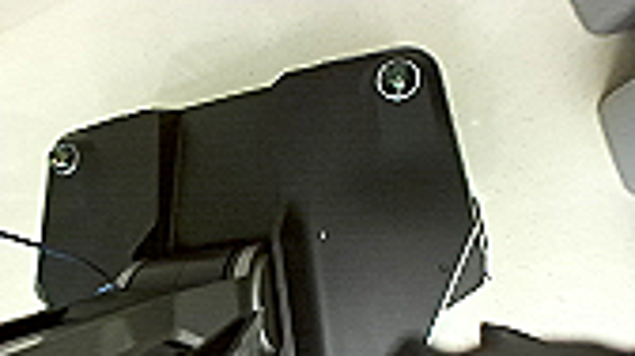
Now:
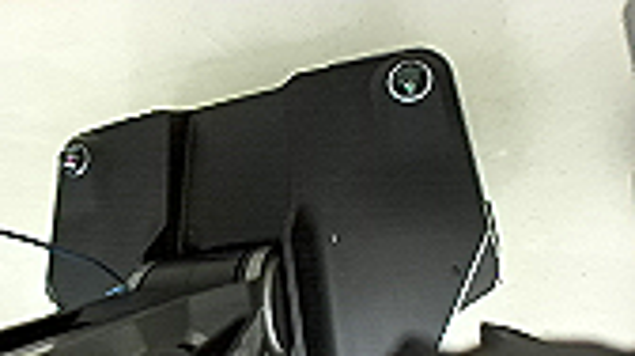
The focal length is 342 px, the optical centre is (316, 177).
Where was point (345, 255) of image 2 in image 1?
[334, 252]
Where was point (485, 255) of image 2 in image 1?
[471, 254]
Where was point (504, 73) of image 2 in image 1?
[493, 72]
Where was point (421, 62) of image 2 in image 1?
[410, 62]
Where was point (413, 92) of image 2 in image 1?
[402, 91]
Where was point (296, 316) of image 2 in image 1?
[285, 313]
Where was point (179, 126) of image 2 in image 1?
[169, 126]
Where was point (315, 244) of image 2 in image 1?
[304, 241]
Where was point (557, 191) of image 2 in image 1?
[545, 188]
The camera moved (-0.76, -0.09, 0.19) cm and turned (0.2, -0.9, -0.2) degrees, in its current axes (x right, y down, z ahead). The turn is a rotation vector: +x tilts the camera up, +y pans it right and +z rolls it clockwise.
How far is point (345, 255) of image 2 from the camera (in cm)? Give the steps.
In image 1: (334, 252)
Lens distortion: small
With the camera's turn undone = (334, 252) rotated by (-0.2, 0.9, 0.2) degrees = (339, 253)
Disparity in x = 339 - 345 = -6 px, too small to triangulate
Depth ≈ 40.7 cm
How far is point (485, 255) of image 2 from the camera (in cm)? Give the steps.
In image 1: (471, 254)
Lens distortion: small
With the camera's turn undone = (471, 254) rotated by (-0.2, 0.9, 0.2) degrees = (477, 256)
Disparity in x = 477 - 485 = -8 px, too small to triangulate
Depth ≈ 38.1 cm
